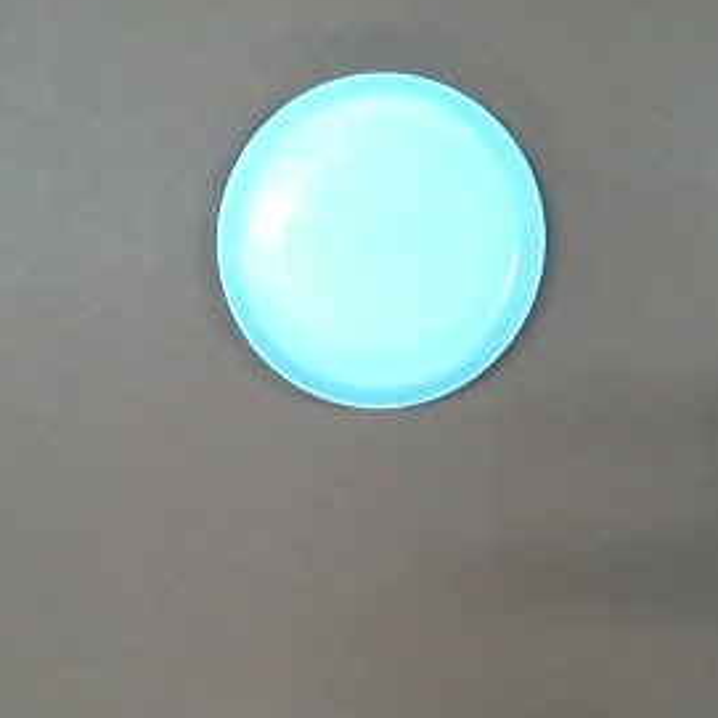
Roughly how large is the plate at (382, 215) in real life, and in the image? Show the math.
Physical size ≈ 18.4 cm
Edge pixels: (381, 75), (381, 406)
Size in pixels = 406 − 75 = 331 px
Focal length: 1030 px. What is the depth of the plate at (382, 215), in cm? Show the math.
Depth = focal length × physical size / size in pixels = 1030 × 18.4 / 331 = 57.3 cm
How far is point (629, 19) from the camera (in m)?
0.565
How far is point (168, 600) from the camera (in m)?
0.648
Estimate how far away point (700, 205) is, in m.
0.583
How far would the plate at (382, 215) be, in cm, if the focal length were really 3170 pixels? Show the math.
Depth = focal length × physical size / size in pixels = 3170 × 18.4 / 331 = 176.2 cm
